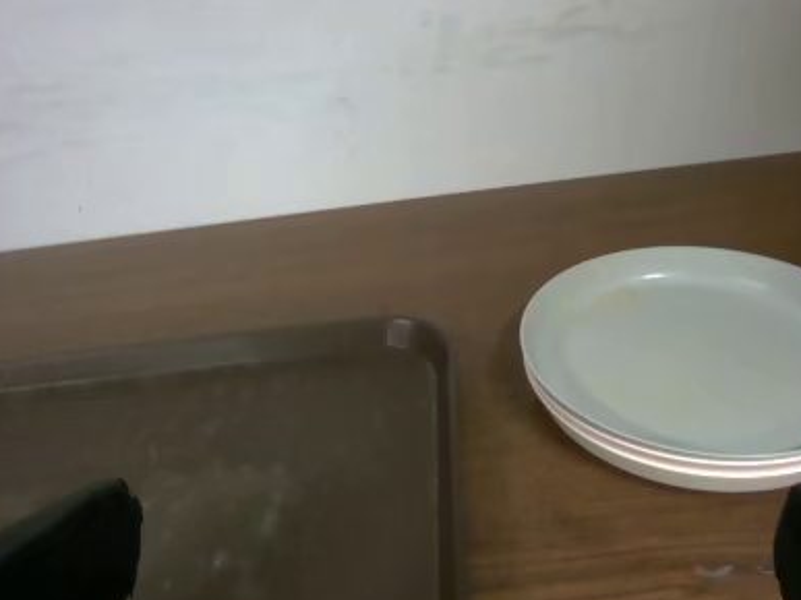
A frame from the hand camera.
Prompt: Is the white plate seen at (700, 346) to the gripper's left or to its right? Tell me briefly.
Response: For the white plate seen at (700, 346), it's right.

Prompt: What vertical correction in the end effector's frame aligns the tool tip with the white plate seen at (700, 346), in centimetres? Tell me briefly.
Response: The gripper should go 12.6 cm down.

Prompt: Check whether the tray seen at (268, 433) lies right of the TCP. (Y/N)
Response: N

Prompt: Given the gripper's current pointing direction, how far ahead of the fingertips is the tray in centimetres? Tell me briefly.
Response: Estimated 22.4 cm.

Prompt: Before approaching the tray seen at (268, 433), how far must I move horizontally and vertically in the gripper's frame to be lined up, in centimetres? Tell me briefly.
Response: Shift 10.3 cm left and 16.4 cm down.

